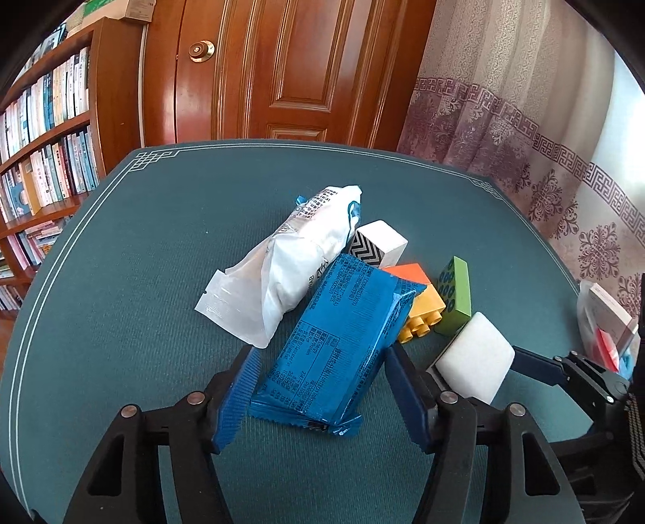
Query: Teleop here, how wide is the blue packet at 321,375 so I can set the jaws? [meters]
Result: 0.045 meters
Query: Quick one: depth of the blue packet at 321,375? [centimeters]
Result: 10.8 centimeters
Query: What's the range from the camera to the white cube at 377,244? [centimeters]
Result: 17.1 centimeters
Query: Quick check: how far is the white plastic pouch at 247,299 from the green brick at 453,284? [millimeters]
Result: 140 millimeters
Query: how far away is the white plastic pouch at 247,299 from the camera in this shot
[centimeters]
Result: 12.4 centimeters
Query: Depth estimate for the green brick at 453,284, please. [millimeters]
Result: 165 millimeters
